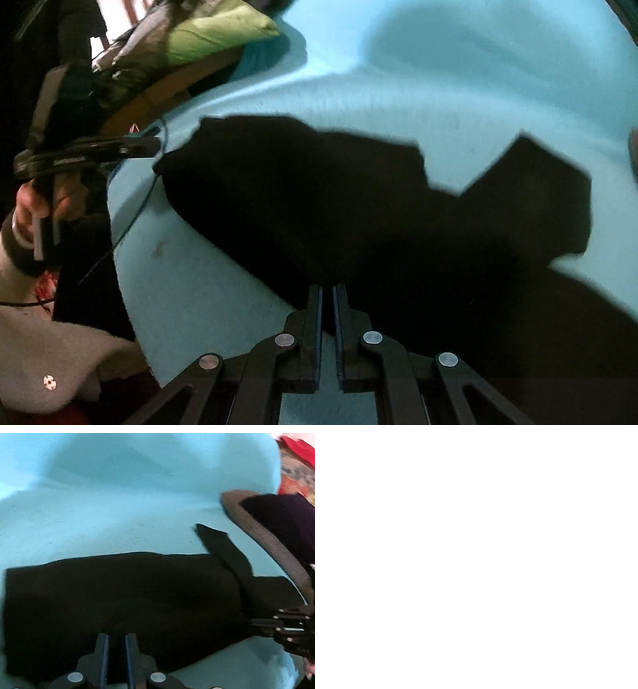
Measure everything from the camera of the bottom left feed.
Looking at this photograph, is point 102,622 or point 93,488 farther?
point 93,488

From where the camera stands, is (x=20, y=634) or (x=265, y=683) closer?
(x=20, y=634)

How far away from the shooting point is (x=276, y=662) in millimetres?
239

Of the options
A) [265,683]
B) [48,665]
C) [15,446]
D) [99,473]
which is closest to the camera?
[48,665]

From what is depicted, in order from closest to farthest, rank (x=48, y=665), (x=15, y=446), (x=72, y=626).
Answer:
(x=48, y=665) < (x=72, y=626) < (x=15, y=446)

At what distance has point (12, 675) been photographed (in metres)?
0.108

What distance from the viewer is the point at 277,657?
9.70 inches

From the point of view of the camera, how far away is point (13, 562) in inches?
7.89

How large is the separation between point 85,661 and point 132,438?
56.0 cm

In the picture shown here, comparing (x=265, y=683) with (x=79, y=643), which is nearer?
(x=79, y=643)

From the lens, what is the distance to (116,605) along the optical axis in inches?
7.17

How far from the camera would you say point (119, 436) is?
45.7cm

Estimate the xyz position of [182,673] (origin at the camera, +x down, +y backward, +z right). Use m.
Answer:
(0.114, -0.179, 0.031)

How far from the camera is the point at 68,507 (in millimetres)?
360

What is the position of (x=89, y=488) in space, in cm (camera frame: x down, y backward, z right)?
(-19.8, -47.7, -17.0)

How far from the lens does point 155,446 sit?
520 millimetres

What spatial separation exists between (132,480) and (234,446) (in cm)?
44.5

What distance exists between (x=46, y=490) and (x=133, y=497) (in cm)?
23.0

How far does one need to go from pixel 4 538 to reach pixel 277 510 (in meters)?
0.773

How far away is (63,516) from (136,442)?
328mm

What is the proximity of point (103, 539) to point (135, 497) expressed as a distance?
0.847ft

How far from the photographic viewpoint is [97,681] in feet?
0.223

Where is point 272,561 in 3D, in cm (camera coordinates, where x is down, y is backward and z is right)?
(-1.2, -56.2, 37.5)
